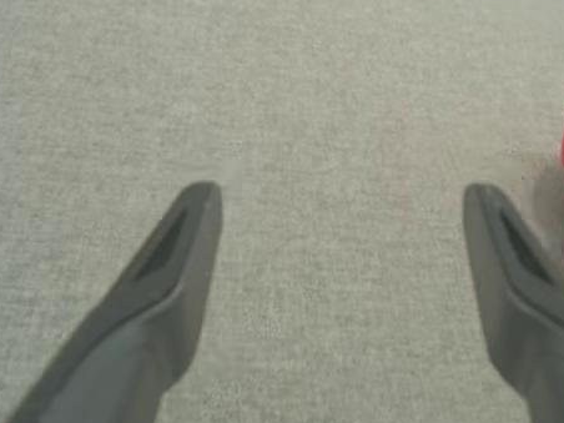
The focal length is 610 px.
dist the surface at (95, 48) to the surface at (407, 161) - 0.135 m
the surface at (182, 250) camera range - 0.092 m
the surface at (150, 325) or the surface at (95, 48) in front - the surface at (150, 325)
more remote of the surface at (407, 161) and the surface at (295, 332) - the surface at (407, 161)
